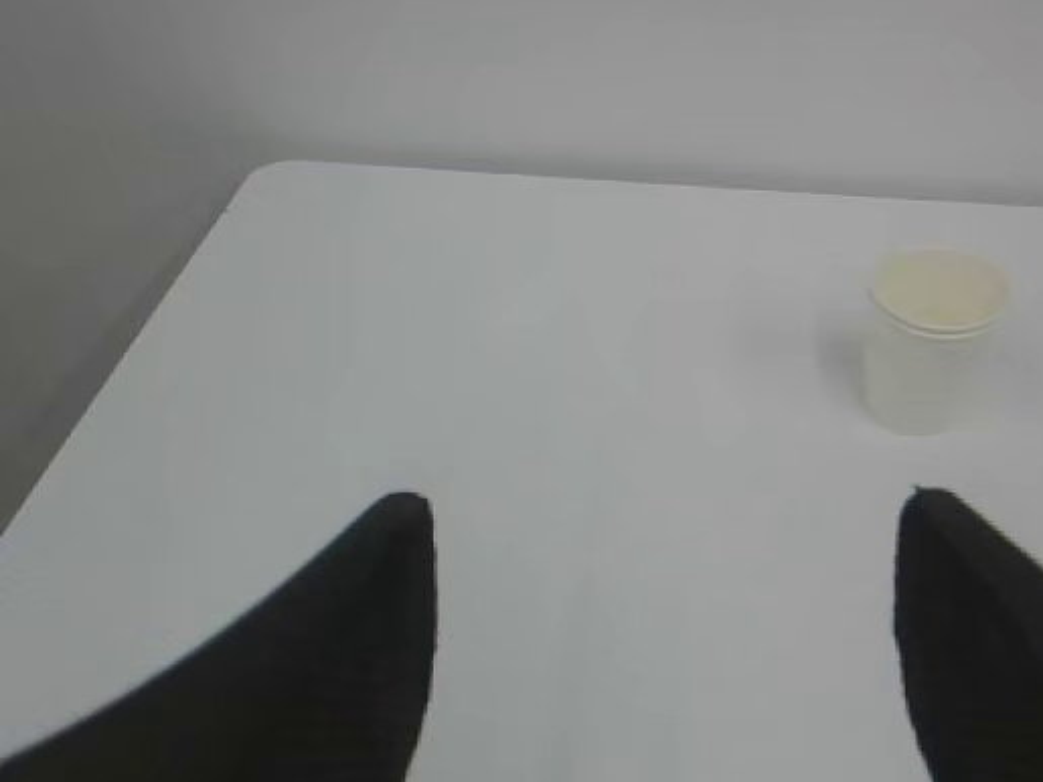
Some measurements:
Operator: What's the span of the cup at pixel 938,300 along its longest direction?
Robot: 0.103 metres
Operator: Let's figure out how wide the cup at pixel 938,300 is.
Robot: 0.059 metres
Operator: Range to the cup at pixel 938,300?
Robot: 0.537 metres
